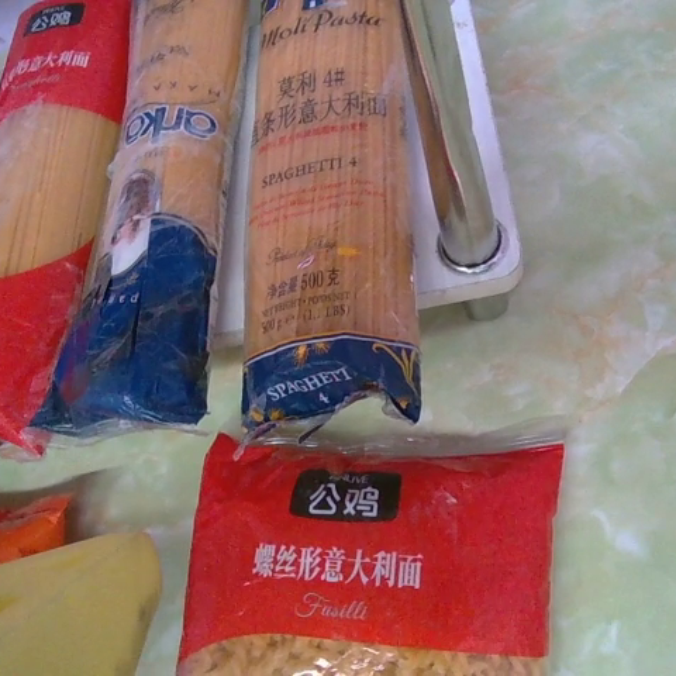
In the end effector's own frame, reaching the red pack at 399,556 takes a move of 7 mm left, 106 mm down and 100 mm forward.
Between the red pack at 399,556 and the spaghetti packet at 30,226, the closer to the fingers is the red pack.
